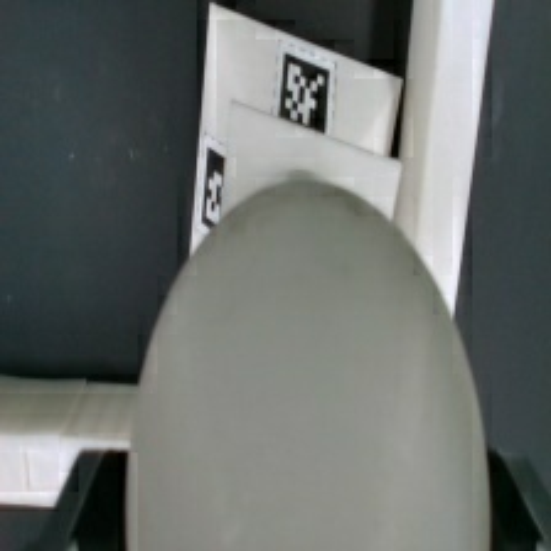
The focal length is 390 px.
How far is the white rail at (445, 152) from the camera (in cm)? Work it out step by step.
Physical size ≈ 2.9 cm
Edges: (403, 147), (473, 156)
Size in pixels = √((473 - 403)² + (156 - 147)²) = 71 px
Distance from the camera = focal length × physical size / size in pixels = 390 × 2.9 / 71 = 15.9 cm
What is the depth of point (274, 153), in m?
0.166
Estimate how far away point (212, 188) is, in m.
0.175
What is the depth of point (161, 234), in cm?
18.8
